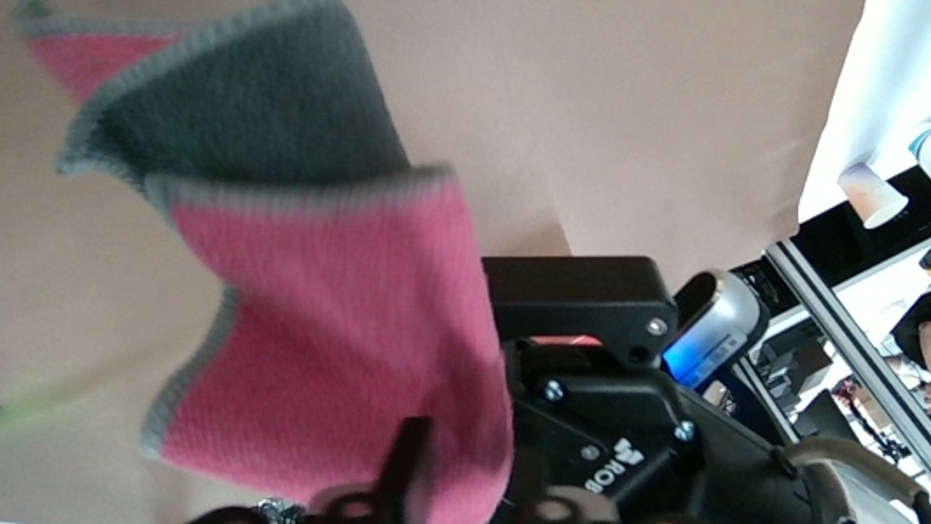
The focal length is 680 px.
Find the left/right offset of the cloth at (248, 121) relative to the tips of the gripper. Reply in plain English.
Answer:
The sideways correction needed to align the end effector with the cloth at (248, 121) is 4.5 centimetres left.
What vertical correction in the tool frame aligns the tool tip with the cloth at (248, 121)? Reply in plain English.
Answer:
In the tool frame, the cloth at (248, 121)'s up/down displacement from the approach line is 8.6 centimetres up.
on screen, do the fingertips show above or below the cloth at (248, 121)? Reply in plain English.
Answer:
The fingertips appear below the cloth at (248, 121) in the shot.
